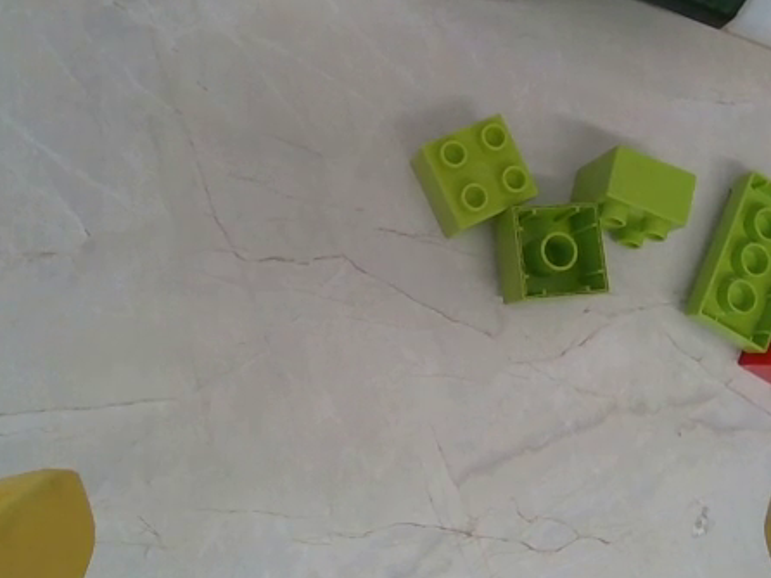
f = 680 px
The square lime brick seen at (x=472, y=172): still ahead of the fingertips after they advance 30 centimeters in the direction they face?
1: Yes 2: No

2

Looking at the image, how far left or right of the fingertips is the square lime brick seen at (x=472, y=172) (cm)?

Right 1.7 centimeters

